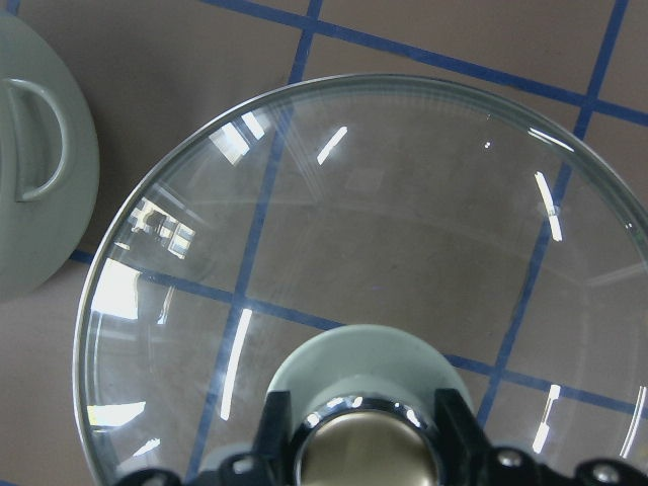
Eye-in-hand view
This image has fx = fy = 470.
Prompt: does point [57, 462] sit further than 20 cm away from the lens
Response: yes

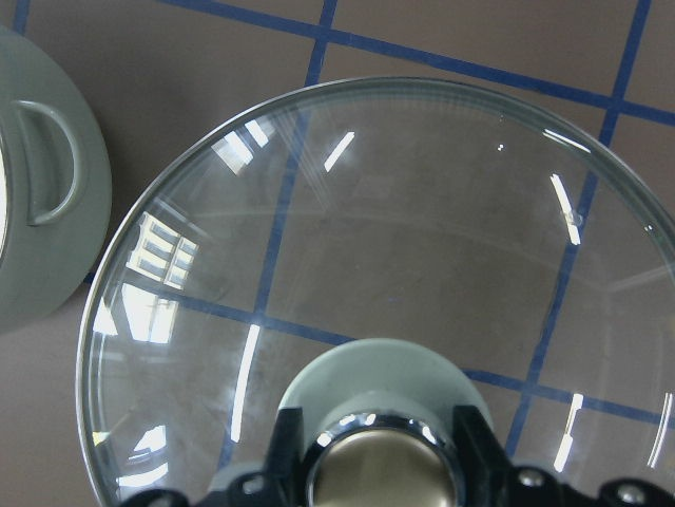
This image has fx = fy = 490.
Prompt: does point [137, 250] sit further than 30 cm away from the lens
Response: no

